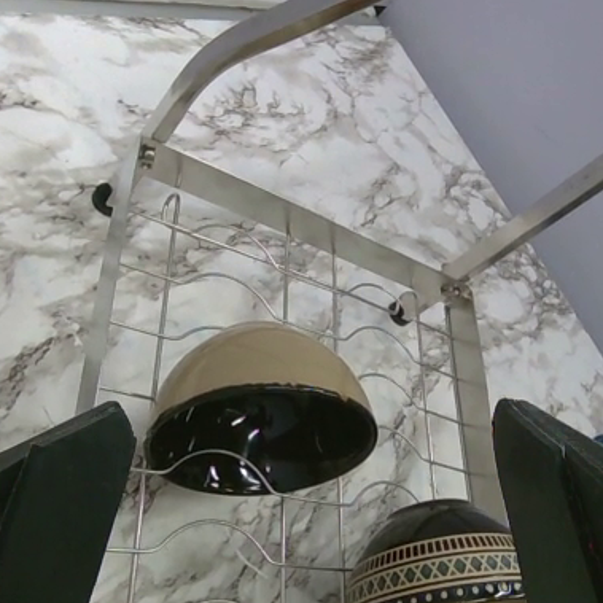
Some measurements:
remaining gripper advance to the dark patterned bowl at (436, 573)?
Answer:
20 mm.
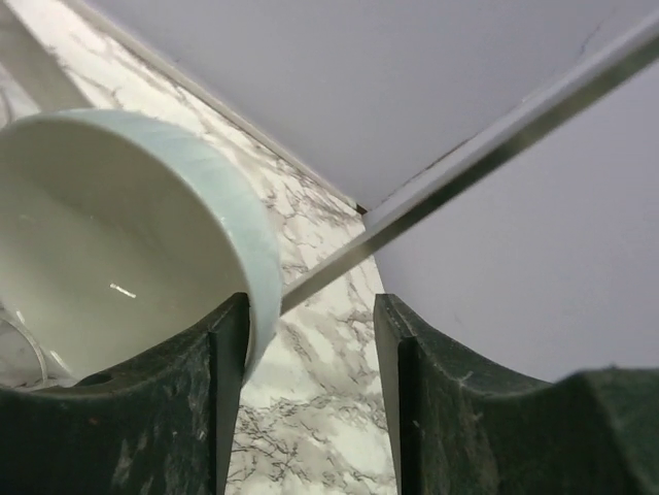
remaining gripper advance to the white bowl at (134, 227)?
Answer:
34 mm.
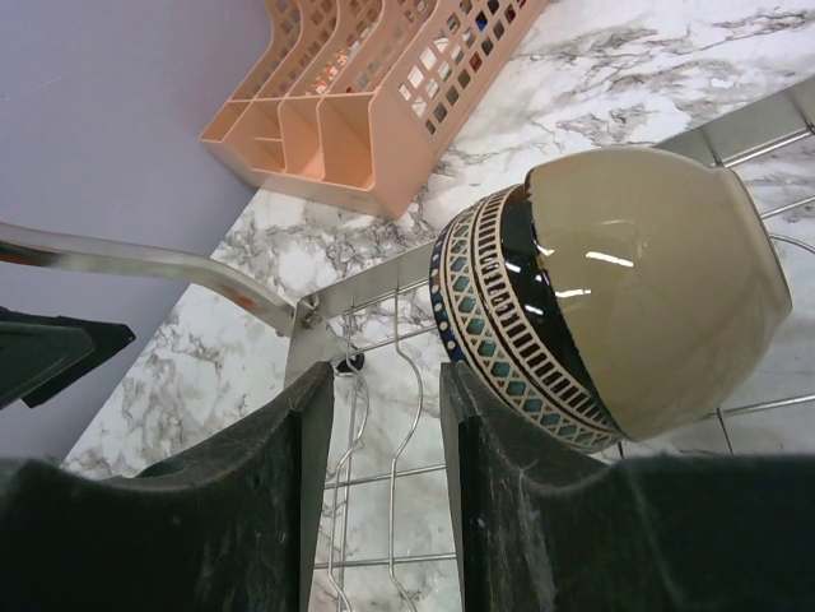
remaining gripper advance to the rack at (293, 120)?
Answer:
400 mm.
